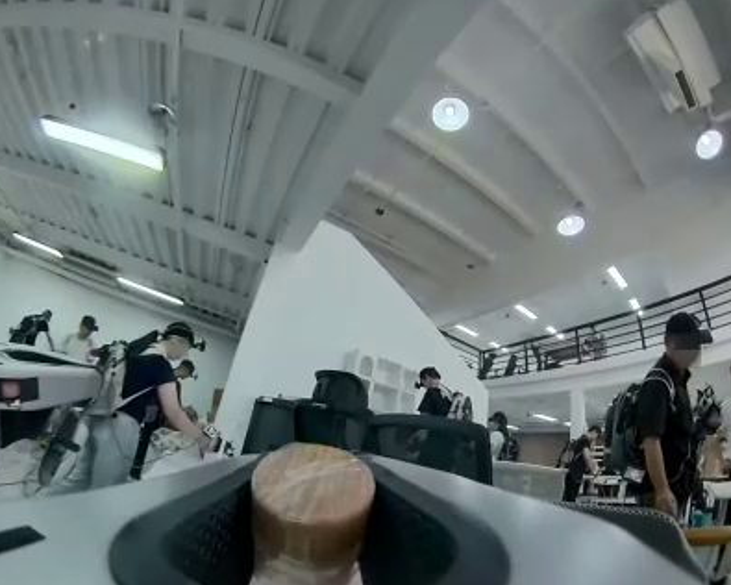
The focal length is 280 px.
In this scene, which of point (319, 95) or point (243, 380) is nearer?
point (319, 95)

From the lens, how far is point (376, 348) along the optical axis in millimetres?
3554

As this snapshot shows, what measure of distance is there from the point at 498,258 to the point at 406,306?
4594 mm

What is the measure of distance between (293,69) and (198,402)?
451.5cm

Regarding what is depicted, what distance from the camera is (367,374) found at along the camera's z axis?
321.4 cm

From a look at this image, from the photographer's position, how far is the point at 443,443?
688 mm

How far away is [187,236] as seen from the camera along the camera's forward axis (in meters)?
2.814

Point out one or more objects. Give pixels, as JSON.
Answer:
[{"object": "wooden cap", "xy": [311, 508]}]

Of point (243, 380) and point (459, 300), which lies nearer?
point (243, 380)

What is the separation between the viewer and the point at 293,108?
1.566 meters

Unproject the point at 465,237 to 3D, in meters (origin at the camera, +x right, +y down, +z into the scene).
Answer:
(2.611, -1.421, 7.212)

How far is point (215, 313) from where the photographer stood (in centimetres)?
439.6

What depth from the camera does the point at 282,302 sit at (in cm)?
245.1

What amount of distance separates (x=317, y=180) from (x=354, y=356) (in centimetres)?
208.1

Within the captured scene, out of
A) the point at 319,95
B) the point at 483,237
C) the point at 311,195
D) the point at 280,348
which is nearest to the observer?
the point at 319,95

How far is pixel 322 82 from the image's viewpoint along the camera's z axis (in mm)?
1256

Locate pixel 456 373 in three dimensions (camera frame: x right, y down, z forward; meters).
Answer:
(1.473, 1.267, 4.353)

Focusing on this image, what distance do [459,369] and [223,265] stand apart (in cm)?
393.8
